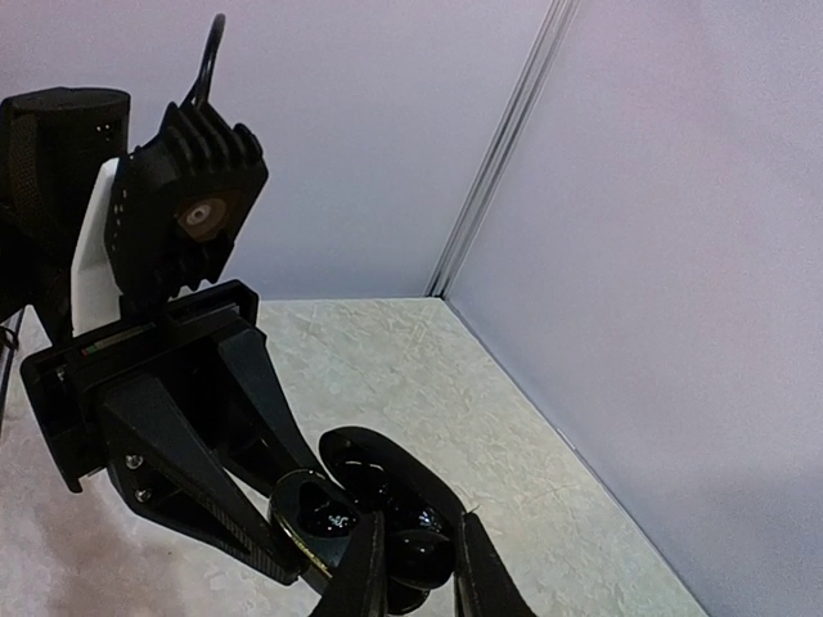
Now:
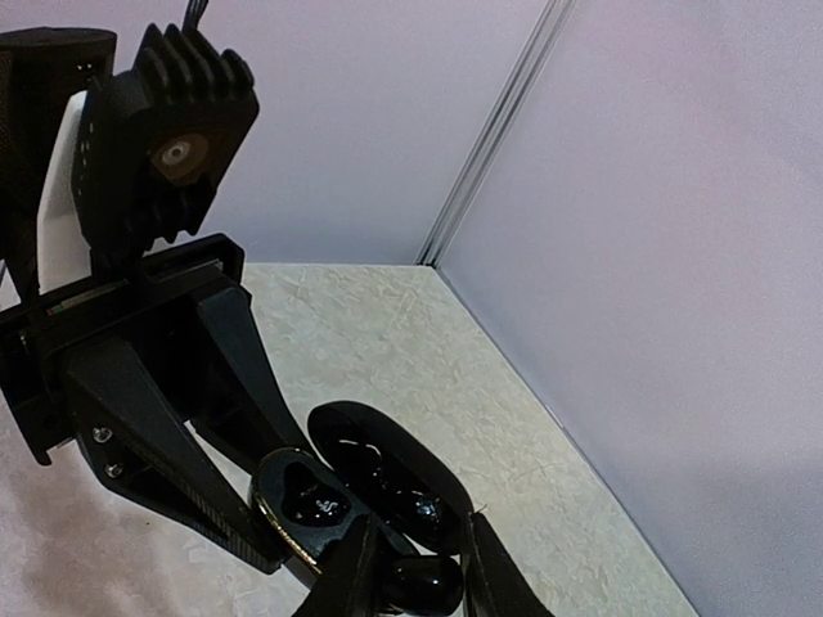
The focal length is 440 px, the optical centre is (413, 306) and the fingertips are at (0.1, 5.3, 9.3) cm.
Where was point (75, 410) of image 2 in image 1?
[108, 440]
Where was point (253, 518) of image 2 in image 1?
[273, 532]
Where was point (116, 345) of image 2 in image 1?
[146, 381]
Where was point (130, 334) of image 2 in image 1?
[158, 372]
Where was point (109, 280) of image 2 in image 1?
[138, 324]
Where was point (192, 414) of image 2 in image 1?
[214, 445]
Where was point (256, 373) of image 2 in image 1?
[273, 406]
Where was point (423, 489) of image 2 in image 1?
[422, 503]
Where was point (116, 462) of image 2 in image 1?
[145, 487]
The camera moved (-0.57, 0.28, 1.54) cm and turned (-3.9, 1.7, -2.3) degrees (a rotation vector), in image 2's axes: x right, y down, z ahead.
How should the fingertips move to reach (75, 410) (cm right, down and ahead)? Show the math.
In image 1: (108, 440)
Lens distortion: too large to triangulate
Estimated depth ≈ 9.6 cm
Right of the camera ≈ -9.5 cm
Down from the camera ≈ 2.9 cm
Offset = (right, down, depth) - fingertips = (-9.5, 2.9, 9.6) - (0.1, 5.3, 9.3) = (-9.6, -2.4, 0.3) cm
Is that point where the fingertips would close? no
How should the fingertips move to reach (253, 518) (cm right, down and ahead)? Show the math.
In image 1: (273, 532)
Lens distortion: too large to triangulate
Estimated depth ≈ 10.0 cm
Right of the camera ≈ -4.1 cm
Down from the camera ≈ 5.5 cm
Offset = (right, down, depth) - fingertips = (-4.1, 5.5, 10.0) - (0.1, 5.3, 9.3) = (-4.2, 0.2, 0.7) cm
Is that point where the fingertips would close? maybe
